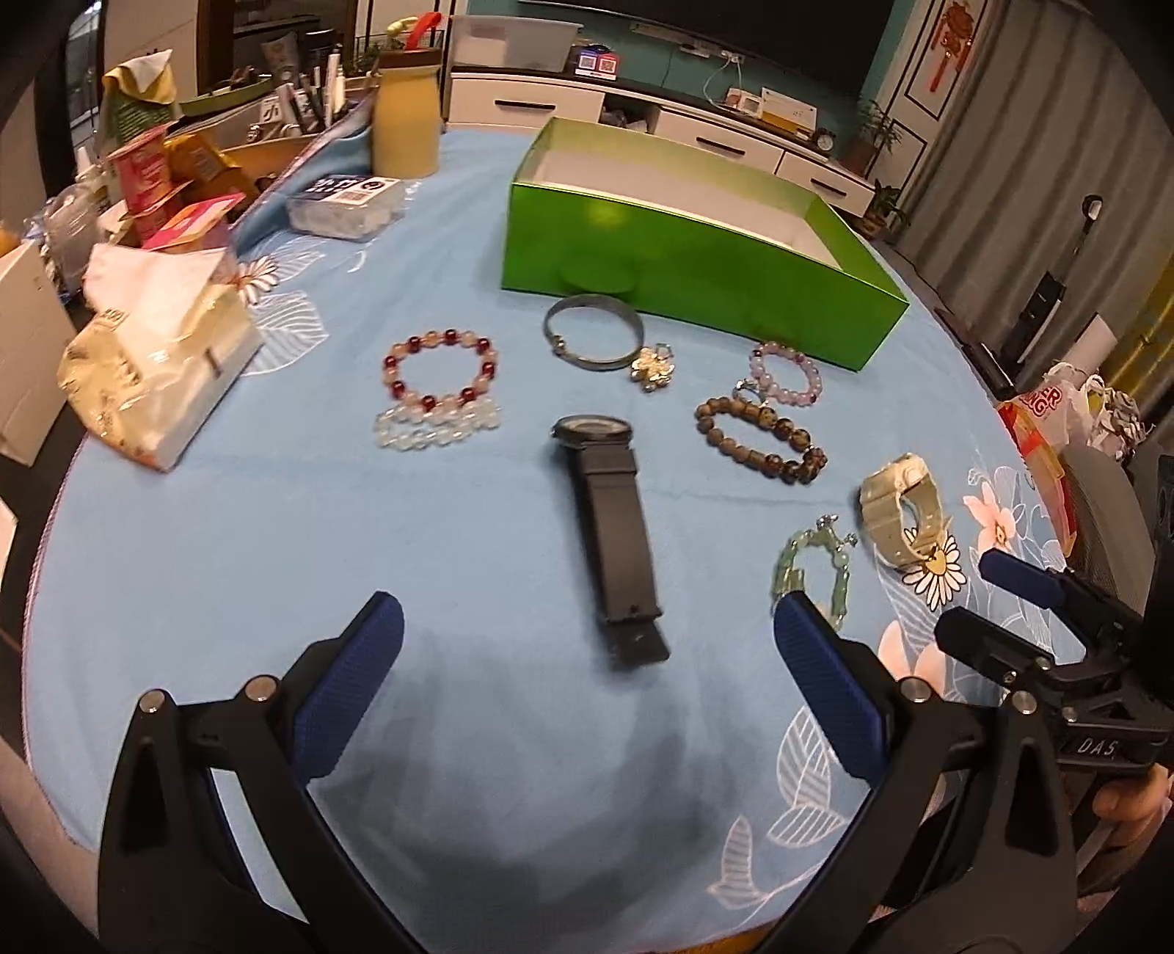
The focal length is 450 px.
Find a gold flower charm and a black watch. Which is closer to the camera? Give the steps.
Gold flower charm: at (654, 365), depth ~ 23.2 cm
Black watch: at (596, 442), depth ~ 17.5 cm
Compare the depths: 17.5 < 23.2
Closer: black watch
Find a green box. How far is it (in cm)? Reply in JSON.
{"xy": [666, 227], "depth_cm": 22.4}
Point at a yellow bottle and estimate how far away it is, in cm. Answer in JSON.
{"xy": [405, 124], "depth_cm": 30.3}
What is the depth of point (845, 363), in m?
0.294
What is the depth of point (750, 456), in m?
0.219
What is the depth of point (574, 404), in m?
0.221
